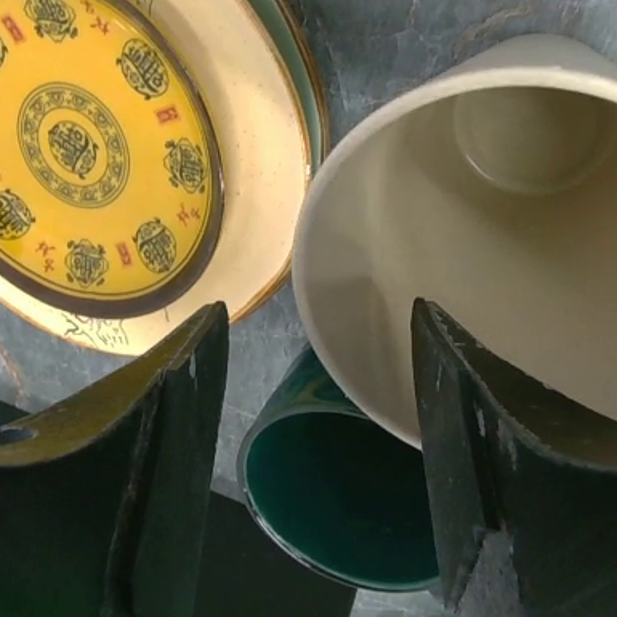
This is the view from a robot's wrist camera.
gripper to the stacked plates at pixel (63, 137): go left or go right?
Left.
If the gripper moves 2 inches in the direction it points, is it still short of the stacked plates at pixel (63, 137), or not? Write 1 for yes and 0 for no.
1
